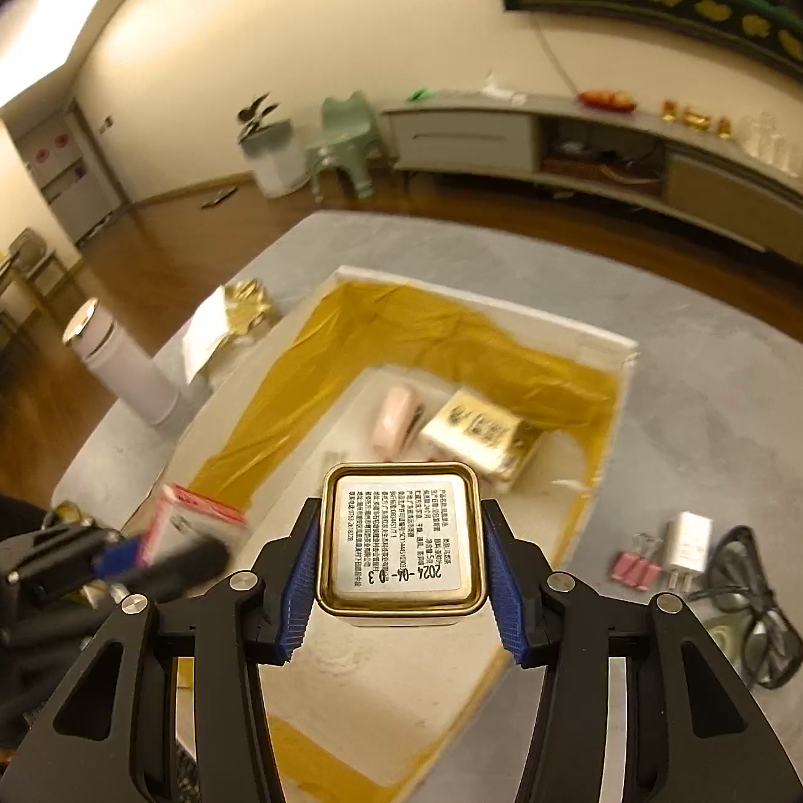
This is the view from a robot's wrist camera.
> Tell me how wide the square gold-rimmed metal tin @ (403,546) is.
Roughly 4.5 centimetres.
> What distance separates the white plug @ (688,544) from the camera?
That's 19.7 centimetres.
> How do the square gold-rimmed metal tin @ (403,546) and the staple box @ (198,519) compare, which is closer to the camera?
The square gold-rimmed metal tin, by the look of it.
